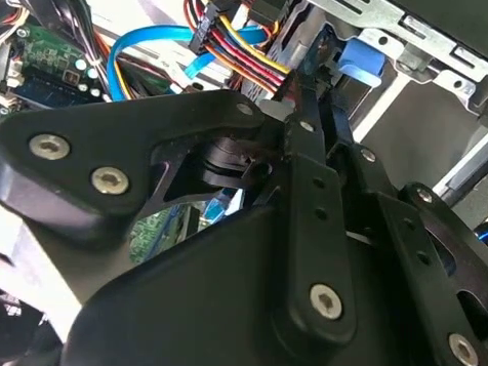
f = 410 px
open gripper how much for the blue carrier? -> roughly 1.6cm
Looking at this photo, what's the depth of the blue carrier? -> roughly 14.6cm
